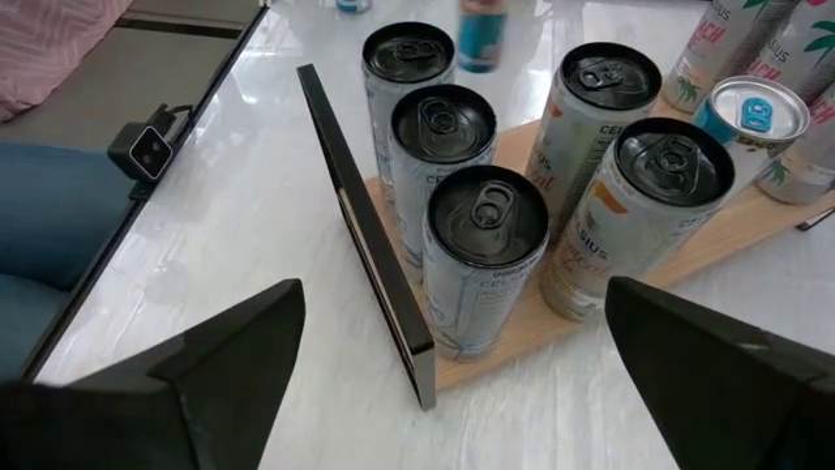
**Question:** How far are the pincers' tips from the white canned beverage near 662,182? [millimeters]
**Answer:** 145 millimeters

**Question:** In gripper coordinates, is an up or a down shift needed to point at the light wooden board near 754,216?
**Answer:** down

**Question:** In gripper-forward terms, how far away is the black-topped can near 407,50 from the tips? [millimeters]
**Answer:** 173 millimeters

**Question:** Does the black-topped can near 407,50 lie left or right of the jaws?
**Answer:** left

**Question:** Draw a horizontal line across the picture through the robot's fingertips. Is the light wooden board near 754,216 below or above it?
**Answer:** above

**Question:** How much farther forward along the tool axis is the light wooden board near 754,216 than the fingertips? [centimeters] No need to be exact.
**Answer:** 25 centimeters

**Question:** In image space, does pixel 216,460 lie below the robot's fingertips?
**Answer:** yes

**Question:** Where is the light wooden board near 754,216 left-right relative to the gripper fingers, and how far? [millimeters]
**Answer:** 281 millimeters right

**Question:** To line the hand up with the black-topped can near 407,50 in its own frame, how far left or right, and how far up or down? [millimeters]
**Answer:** 16 millimeters left, 71 millimeters up

